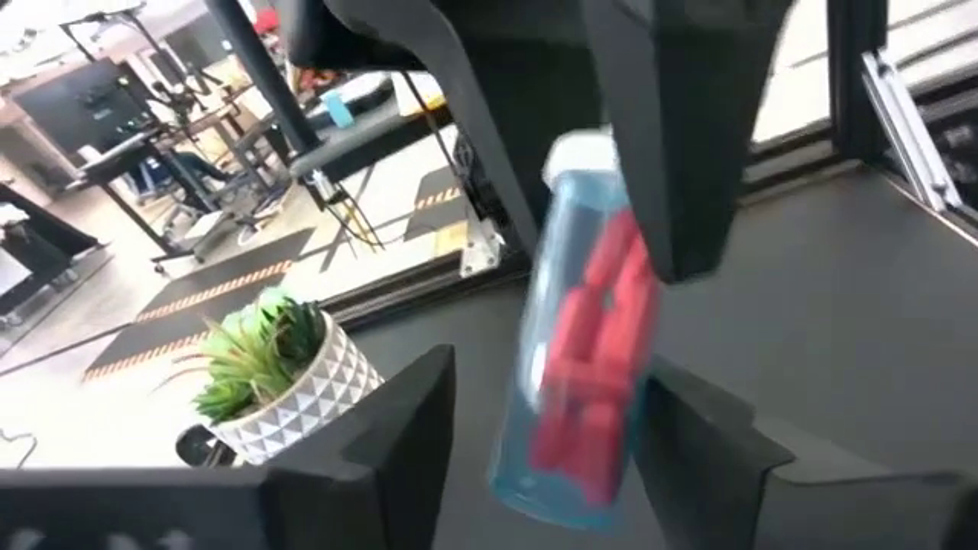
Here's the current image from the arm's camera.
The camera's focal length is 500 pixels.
A graduated filter darkens the photo progressively toward its bottom edge. Which of the white cap seen at [582, 152] or the potted plant gets darkened more?
the potted plant
If the gripper were lined up over the white cap seen at [582, 152] but meant to reach the potted plant, which way should it shift in the image, right or left?
left
In a NumPy image array indexed as img[row, col] with row 0 at the top, is the row index of the white cap seen at [582, 152] smaller than that of the potted plant?
yes
Between the potted plant and the image centre, which has the larger pixel x-coordinate, the centre or the object?
the centre
If the camera fired its flash, would the white cap seen at [582, 152] catch more of that light than the potted plant?
yes
